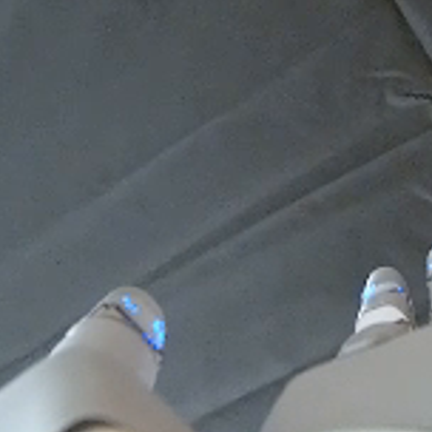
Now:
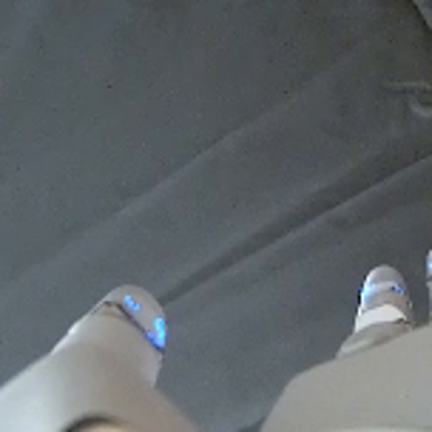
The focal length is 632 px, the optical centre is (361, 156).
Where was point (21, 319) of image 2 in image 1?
out of view
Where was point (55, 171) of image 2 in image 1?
[34, 157]
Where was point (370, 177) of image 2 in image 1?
[346, 164]
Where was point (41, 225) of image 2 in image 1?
[20, 210]
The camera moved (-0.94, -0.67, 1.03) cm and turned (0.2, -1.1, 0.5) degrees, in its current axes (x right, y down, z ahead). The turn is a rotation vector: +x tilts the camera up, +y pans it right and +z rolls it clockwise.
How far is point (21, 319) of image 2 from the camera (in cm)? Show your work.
In image 1: out of view, so can't triangulate
Depth ≈ 51.3 cm
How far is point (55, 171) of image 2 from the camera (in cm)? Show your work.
In image 1: (34, 157)
Lens distortion: small
With the camera's turn undone = (34, 157) rotated by (-0.2, 1.1, -0.5) degrees = (49, 162)
Disparity in y = 162 - 171 = -9 px, too small to triangulate
Depth ≈ 55.1 cm
